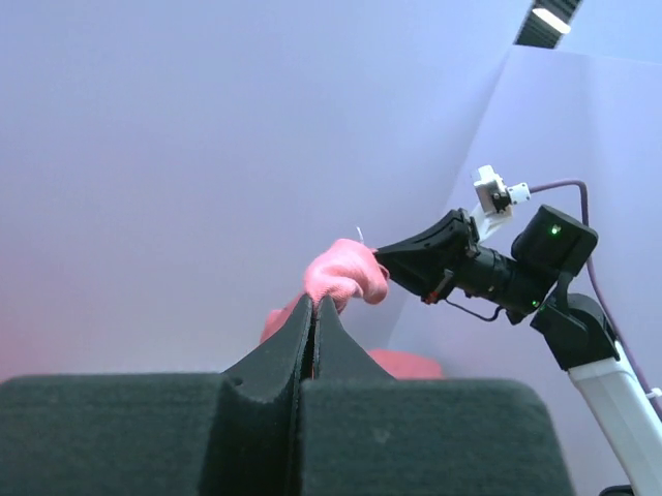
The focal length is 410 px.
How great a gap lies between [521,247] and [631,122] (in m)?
0.54

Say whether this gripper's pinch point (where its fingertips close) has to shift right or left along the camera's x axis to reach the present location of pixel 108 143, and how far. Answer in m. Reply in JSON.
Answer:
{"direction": "left", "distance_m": 0.349}

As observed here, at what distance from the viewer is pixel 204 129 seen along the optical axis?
698mm

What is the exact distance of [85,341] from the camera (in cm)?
77.2

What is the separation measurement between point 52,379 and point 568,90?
1.05 m

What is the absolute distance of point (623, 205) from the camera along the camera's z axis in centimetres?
77.2

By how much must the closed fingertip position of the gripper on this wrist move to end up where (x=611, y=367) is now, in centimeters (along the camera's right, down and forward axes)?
(29.8, 10.1, 27.0)

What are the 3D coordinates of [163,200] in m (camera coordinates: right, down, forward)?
(-0.303, -0.093, 0.719)

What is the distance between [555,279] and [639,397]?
0.469ft

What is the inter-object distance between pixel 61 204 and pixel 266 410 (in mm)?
739

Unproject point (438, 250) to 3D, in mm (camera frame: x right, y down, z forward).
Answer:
(116, -3, 450)

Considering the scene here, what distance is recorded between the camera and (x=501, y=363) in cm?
95.8

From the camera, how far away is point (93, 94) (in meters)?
0.59

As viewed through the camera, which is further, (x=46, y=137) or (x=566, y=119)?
(x=566, y=119)

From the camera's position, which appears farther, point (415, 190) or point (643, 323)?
point (415, 190)

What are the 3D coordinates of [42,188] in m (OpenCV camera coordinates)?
(-0.448, -0.099, 0.617)

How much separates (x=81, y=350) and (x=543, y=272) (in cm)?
81.3

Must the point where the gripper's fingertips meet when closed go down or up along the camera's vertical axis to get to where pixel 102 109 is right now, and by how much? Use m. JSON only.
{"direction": "up", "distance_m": 0.238}

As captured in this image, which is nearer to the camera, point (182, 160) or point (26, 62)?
point (26, 62)

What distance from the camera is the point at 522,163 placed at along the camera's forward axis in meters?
0.94

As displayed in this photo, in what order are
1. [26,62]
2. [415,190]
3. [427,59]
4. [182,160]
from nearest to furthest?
[26,62] → [182,160] → [427,59] → [415,190]

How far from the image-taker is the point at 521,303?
46.4cm

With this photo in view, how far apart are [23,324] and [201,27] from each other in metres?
0.59

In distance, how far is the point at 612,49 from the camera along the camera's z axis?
91.3 centimetres

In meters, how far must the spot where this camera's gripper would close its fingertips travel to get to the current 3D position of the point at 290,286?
0.82

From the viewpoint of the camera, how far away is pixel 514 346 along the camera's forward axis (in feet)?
3.06

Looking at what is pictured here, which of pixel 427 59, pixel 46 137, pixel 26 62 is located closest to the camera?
pixel 26 62
